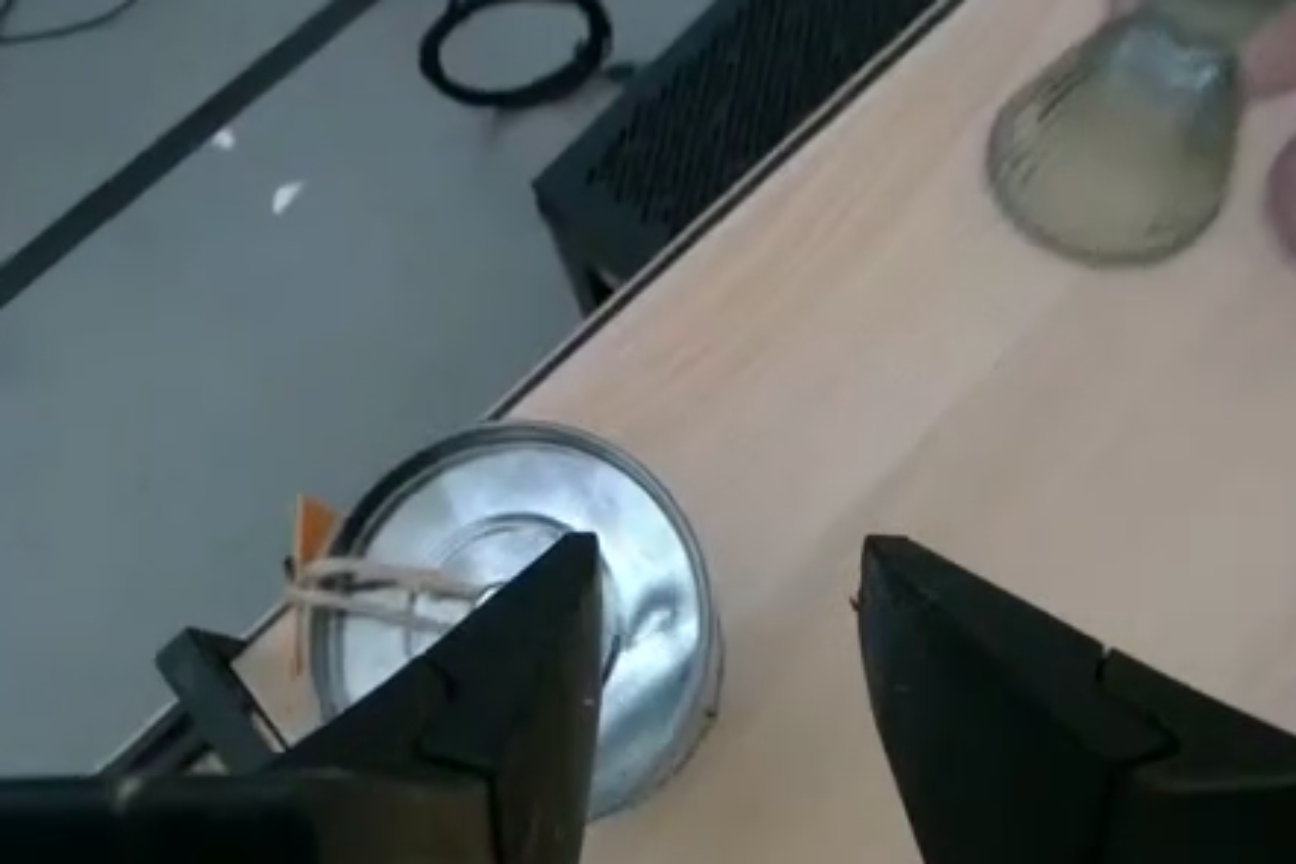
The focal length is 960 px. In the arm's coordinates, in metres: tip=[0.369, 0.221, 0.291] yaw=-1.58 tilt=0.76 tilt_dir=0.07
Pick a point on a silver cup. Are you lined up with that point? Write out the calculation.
Silver cup: at (648, 630)
Spot straight below the gripper: (722, 646)
Gap right in the image ≈ -0.013 m
Gap up in the image ≈ 0.003 m
Image right, in the arm's axes = (cos(yaw), sin(yaw)) = (cos(-1.58), sin(-1.58)) = (-0.009, -1.000)
Image up, in the arm's axes = (-sin(yaw), cos(yaw)) = (1.000, -0.009)
Move = gap right × image right + gap up × image up = -0.013 × (-0.009, -1.000) + 0.003 × (1.000, -0.009) = (0.003, 0.013) m
Goal = tip + move = (0.369, 0.221) + (0.003, 0.013) = (0.372, 0.234) m
Length of the move = √(0.003² + 0.013²) = 0.013 m
Lined up (within 0.02 m)? 0.013 < 0.02, so yes
